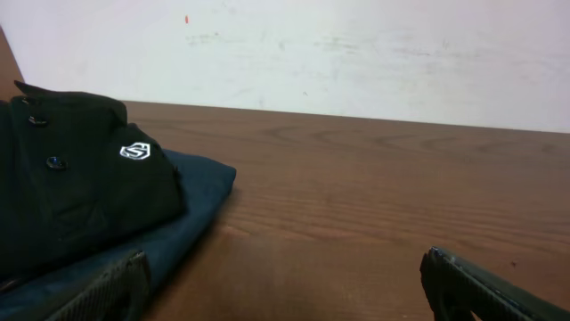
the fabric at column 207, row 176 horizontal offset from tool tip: left by 8 cm
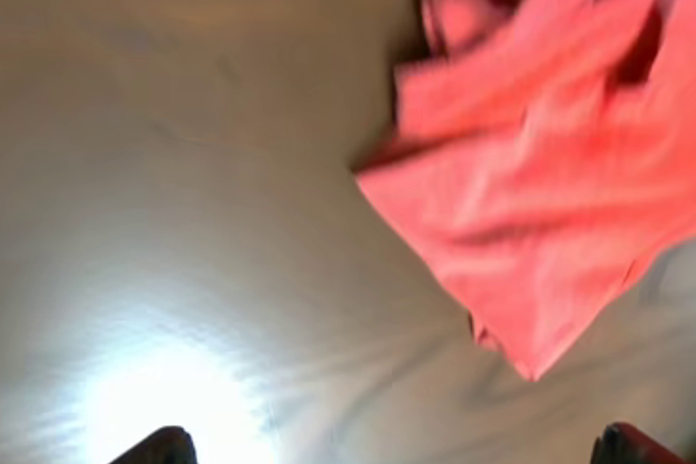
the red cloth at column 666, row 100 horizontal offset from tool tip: right by 15 cm
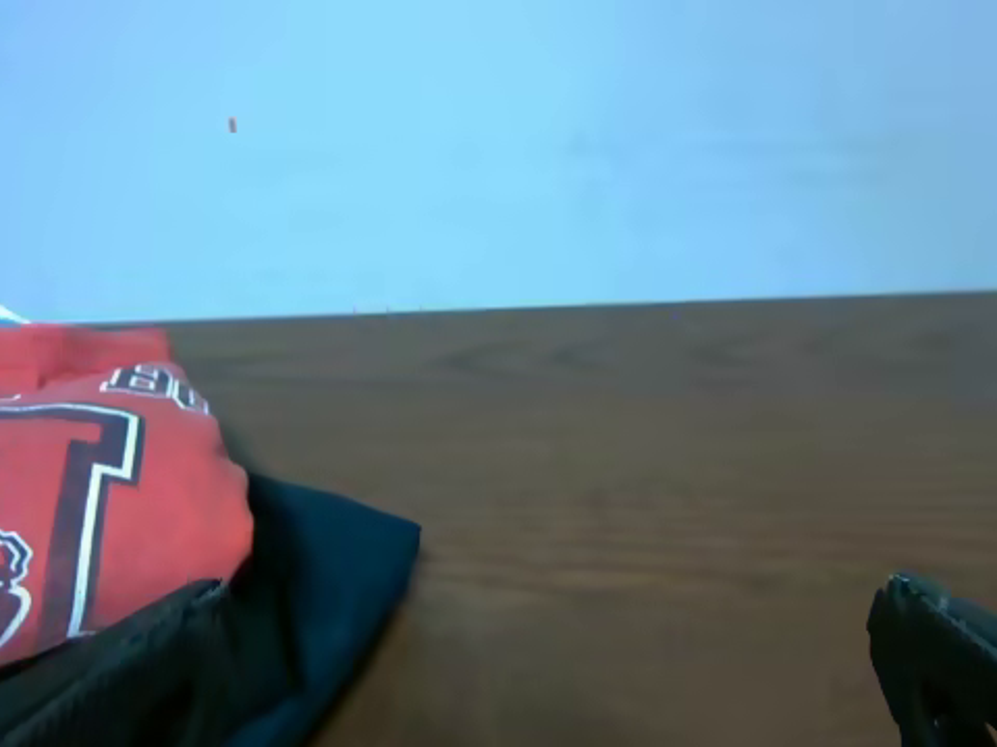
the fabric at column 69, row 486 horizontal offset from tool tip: left by 14 cm
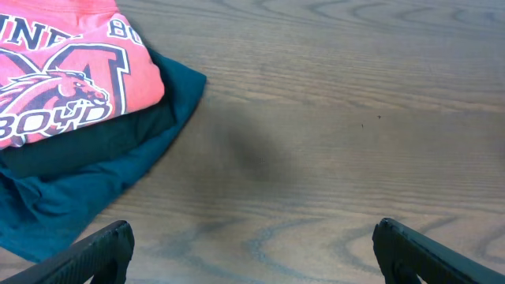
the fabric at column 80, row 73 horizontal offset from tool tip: left by 16 cm
